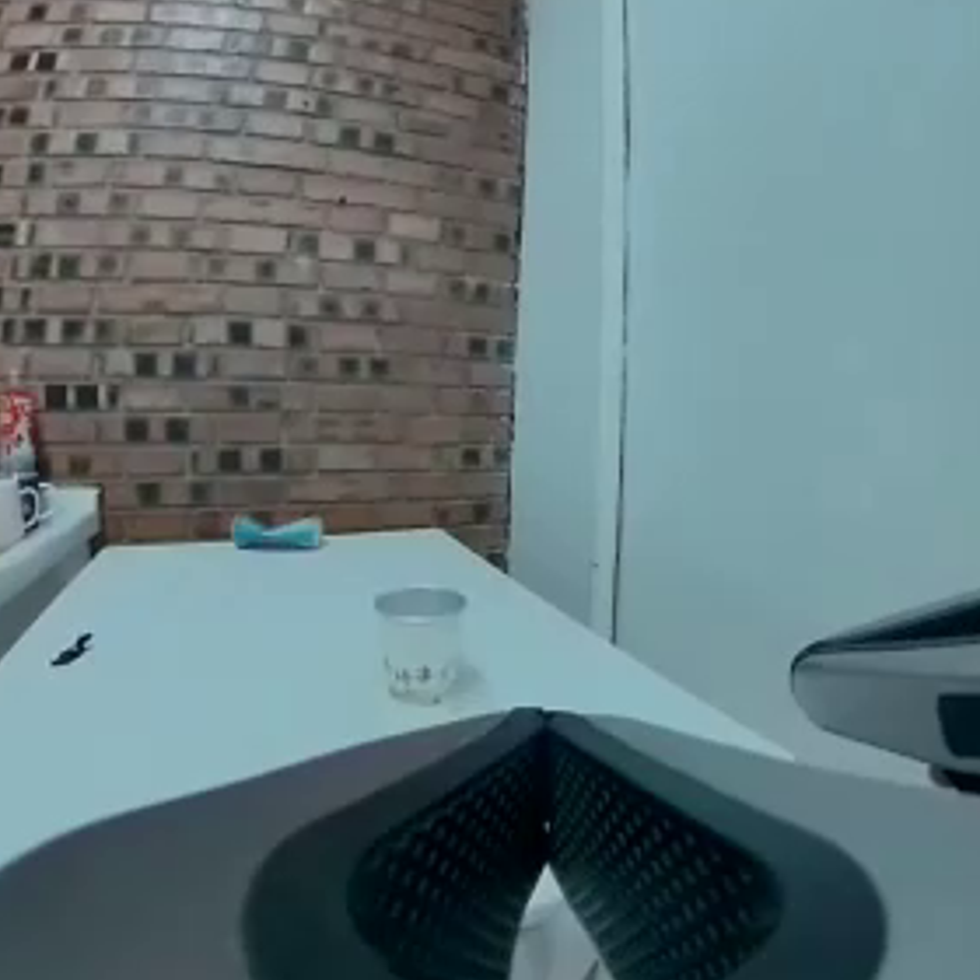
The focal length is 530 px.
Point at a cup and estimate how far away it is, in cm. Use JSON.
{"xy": [421, 621], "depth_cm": 37.6}
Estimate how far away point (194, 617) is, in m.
0.509
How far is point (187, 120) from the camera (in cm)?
79.6
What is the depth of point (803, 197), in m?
0.509
